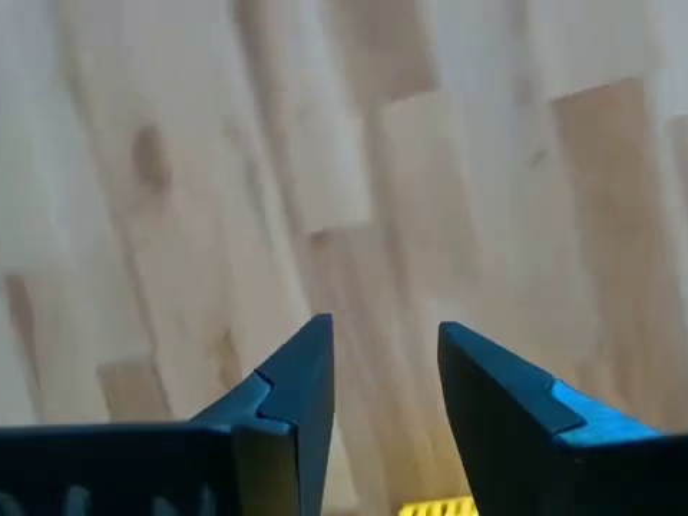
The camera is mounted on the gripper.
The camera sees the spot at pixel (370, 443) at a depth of 23.5 cm.
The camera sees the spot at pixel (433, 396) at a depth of 22.5 cm.
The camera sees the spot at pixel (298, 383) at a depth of 7.2 cm.
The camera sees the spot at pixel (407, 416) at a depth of 22.9 cm.
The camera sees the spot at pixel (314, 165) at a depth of 22.6 cm.
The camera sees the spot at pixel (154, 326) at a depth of 25.4 cm.
